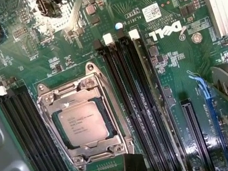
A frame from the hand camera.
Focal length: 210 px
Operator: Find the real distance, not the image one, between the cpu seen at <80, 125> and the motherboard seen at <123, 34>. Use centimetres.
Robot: About 9.5 cm apart.
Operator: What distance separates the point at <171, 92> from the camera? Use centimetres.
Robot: The camera is 18.4 cm from the point at <171, 92>.
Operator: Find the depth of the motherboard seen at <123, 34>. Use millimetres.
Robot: The motherboard seen at <123, 34> sits about 162 mm away.
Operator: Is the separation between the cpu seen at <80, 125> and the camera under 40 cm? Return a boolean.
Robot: true
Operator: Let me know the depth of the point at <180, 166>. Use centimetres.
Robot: 19.4 cm, roughly.
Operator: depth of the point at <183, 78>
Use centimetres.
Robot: Looks like 17.9 cm.
